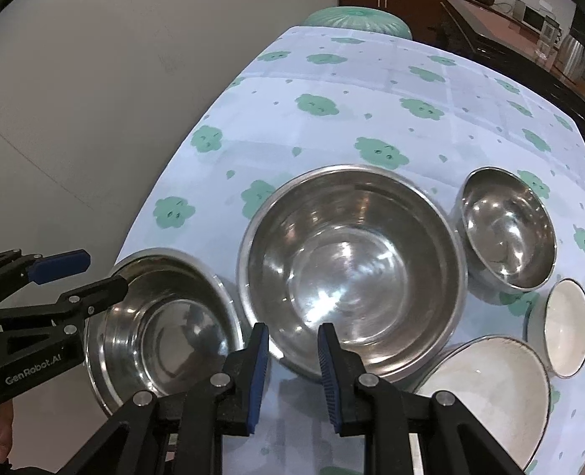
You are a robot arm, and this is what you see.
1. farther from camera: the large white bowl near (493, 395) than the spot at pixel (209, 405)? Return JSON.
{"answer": true}
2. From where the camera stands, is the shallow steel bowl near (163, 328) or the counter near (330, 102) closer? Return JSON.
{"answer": "shallow steel bowl"}
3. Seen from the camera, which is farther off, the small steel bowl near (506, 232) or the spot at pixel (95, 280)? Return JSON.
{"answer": "spot at pixel (95, 280)"}
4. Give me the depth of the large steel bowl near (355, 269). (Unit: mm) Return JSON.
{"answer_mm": 234}
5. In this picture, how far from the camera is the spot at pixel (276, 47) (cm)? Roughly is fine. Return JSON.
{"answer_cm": 44}
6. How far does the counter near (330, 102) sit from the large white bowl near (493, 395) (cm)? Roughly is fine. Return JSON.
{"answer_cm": 42}
